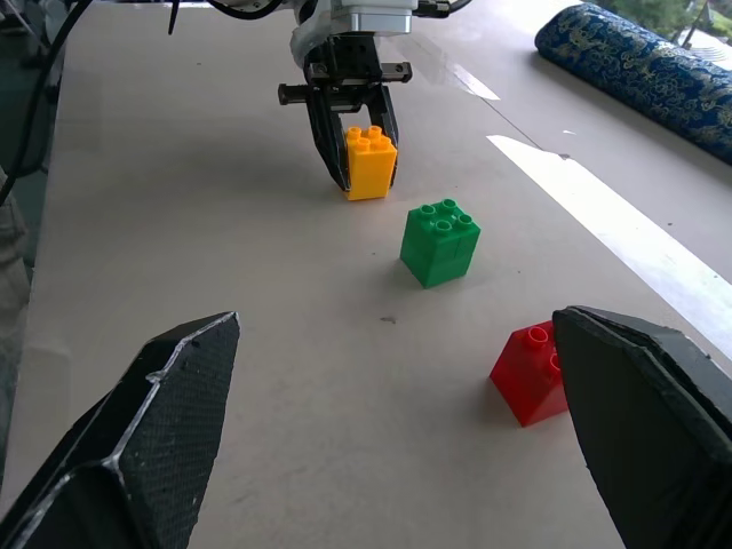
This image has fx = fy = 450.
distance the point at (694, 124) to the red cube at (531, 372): 13.8 inches.
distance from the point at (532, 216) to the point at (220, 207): 8.4 inches.
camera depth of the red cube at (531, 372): 7.5 inches.
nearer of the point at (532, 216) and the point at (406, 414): The point at (406, 414).
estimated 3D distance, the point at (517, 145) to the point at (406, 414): 10.9 inches.
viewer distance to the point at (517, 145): 15.2 inches.
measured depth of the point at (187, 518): 2.8 inches.
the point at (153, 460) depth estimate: 2.5 inches.
